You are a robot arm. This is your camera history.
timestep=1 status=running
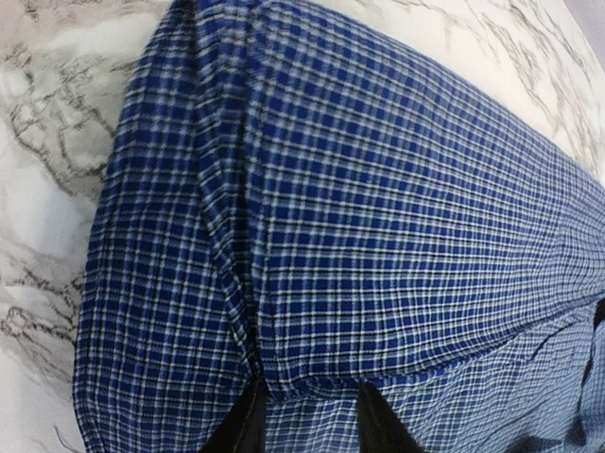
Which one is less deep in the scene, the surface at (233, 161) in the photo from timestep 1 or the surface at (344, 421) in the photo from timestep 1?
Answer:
the surface at (233, 161) in the photo from timestep 1
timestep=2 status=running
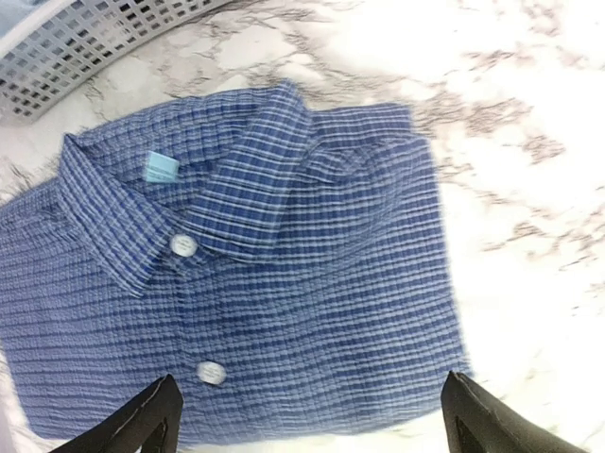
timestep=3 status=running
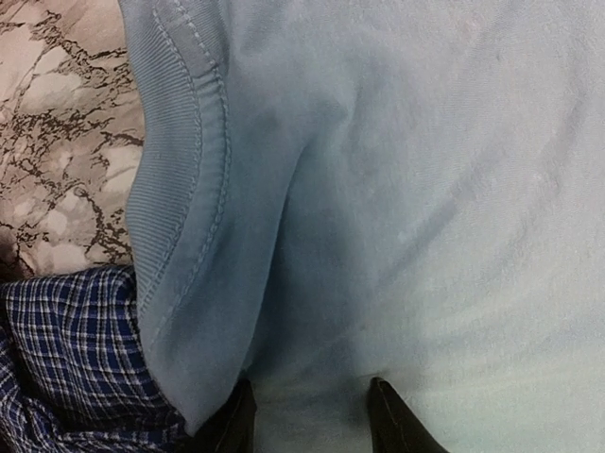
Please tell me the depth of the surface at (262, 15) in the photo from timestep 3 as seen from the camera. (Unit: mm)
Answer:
about 79 millimeters
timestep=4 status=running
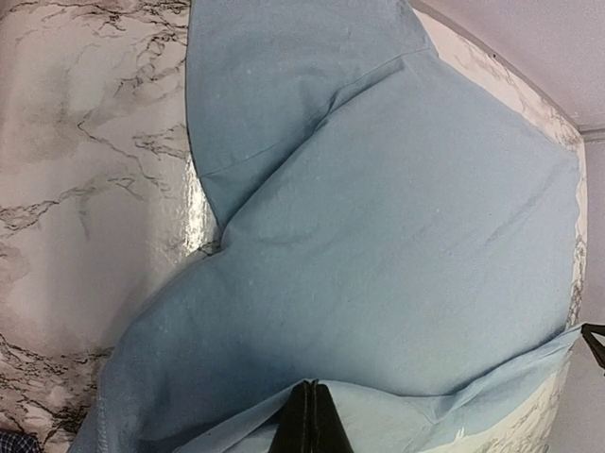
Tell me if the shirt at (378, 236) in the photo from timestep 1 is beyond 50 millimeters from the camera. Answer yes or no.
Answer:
yes
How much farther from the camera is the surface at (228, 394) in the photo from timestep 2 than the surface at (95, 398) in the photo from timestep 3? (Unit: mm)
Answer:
85 millimeters
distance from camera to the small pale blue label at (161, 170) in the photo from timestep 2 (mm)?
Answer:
about 173 millimeters
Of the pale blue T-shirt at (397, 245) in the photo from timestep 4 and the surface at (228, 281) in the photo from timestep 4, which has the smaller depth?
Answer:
the surface at (228, 281) in the photo from timestep 4
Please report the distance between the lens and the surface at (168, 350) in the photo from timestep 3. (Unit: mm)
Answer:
about 73 millimeters
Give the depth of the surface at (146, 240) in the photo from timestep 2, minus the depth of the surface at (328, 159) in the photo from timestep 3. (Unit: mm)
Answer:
79 millimeters
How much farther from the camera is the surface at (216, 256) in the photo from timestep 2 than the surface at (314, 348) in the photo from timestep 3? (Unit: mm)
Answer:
80 millimeters
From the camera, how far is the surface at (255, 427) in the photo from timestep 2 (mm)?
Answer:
about 162 millimeters
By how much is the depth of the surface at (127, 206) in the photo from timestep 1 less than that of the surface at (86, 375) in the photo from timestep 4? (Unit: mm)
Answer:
46 millimeters
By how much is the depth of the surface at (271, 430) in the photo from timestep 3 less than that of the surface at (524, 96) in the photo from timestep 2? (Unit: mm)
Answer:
127 millimeters
